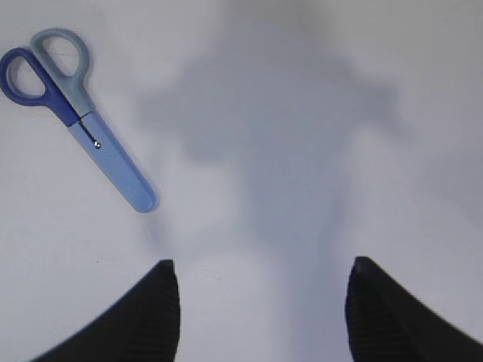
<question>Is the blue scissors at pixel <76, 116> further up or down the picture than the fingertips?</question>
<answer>up</answer>
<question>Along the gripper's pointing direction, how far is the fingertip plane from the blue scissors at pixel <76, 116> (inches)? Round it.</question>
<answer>6 in</answer>
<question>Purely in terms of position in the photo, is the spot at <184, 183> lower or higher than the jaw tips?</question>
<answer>higher</answer>
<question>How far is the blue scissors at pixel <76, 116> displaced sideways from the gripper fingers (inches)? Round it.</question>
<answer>left 4 in</answer>
